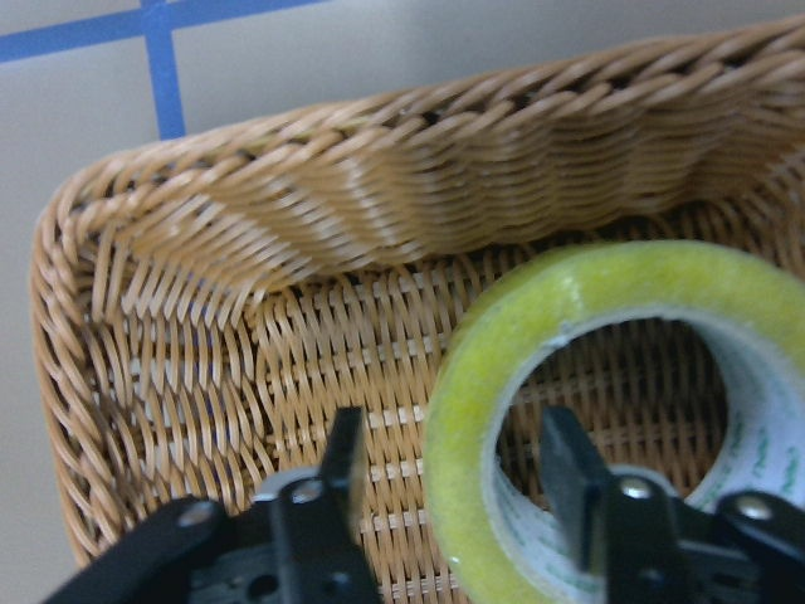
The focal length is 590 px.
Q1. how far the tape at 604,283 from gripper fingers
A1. 5.8 cm

